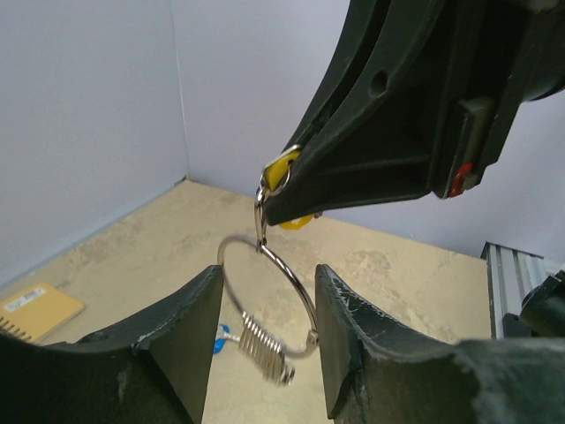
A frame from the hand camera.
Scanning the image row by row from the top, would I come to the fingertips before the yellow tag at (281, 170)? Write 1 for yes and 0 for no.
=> 0
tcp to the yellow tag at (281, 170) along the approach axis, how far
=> 0.038 m
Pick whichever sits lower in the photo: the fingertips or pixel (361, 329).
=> pixel (361, 329)
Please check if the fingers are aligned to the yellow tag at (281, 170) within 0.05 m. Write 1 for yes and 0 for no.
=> 1
